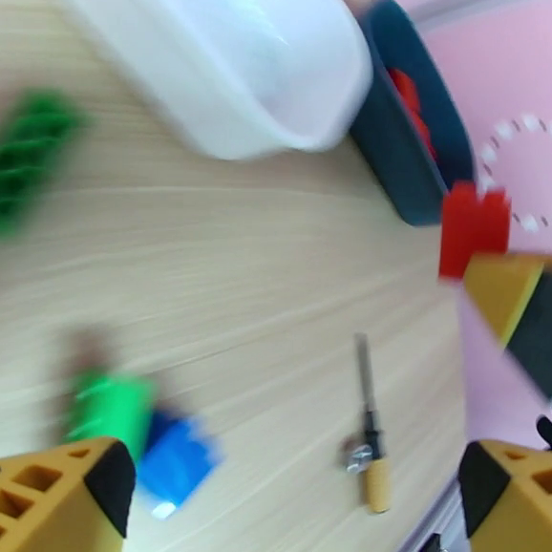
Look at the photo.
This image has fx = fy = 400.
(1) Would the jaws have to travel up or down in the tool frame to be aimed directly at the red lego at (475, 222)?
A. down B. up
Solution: B
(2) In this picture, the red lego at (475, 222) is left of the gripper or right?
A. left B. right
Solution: B
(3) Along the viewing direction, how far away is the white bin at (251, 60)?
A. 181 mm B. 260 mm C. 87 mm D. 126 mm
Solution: B
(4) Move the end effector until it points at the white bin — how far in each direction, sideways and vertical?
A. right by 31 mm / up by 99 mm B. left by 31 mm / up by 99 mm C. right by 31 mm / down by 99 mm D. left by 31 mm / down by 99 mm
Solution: B
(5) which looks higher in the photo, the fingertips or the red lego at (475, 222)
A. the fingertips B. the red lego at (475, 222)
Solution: B
